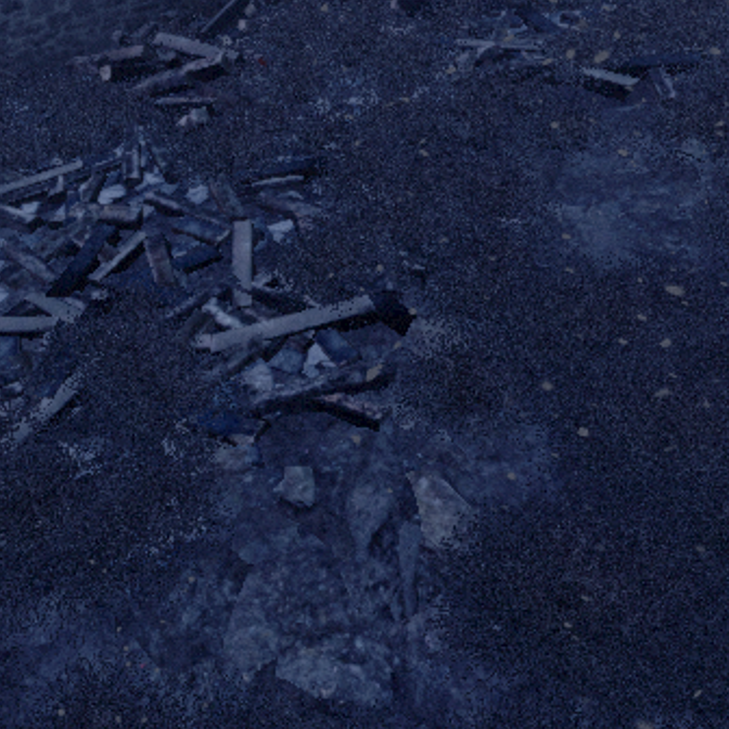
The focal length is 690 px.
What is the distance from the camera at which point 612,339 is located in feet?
18.5

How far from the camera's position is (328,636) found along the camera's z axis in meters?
4.49

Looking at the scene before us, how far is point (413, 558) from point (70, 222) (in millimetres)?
5362

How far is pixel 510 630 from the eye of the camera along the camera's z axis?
419 cm

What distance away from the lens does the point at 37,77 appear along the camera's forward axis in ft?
33.3

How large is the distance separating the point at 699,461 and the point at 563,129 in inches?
167

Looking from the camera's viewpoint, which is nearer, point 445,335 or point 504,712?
point 504,712

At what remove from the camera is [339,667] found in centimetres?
435

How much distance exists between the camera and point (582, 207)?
7.08 metres

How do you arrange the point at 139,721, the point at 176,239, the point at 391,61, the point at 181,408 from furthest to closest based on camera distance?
the point at 391,61 → the point at 176,239 → the point at 181,408 → the point at 139,721

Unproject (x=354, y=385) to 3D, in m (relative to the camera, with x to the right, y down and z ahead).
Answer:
(-0.12, 0.14, 5.56)

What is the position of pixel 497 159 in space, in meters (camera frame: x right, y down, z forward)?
(1.37, -2.22, 7.55)

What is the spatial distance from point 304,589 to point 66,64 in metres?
9.69

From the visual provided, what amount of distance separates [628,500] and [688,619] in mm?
743

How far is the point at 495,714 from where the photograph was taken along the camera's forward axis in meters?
4.14

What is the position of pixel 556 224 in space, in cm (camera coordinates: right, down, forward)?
(168, -131, 658)

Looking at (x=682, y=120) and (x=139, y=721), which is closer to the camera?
(x=139, y=721)

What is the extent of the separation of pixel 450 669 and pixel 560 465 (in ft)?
5.26

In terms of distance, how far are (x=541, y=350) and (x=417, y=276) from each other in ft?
4.28

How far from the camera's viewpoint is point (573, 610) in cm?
423

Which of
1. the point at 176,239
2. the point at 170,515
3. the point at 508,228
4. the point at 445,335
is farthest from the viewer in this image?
the point at 176,239

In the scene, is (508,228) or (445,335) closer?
(445,335)

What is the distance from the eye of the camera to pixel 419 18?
10119 millimetres
